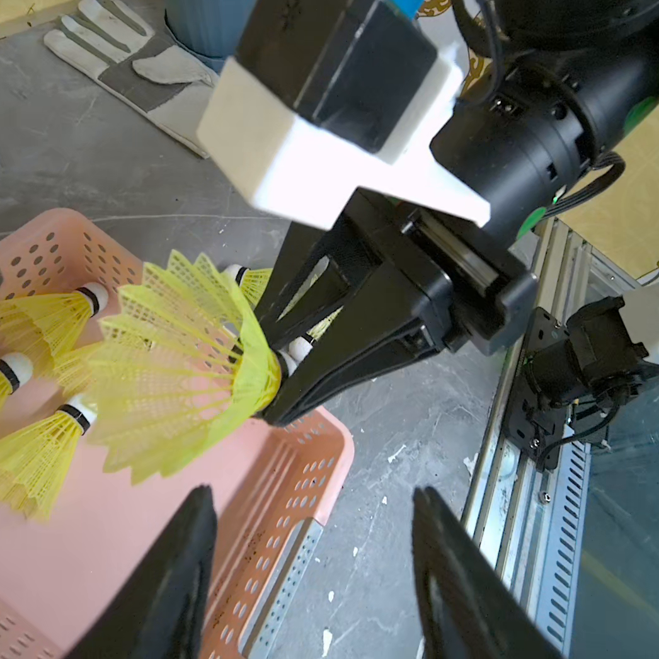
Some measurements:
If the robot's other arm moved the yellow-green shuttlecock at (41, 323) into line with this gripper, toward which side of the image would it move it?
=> right
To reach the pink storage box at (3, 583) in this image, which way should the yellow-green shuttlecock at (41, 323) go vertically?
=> down
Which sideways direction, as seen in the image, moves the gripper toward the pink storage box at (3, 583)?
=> left
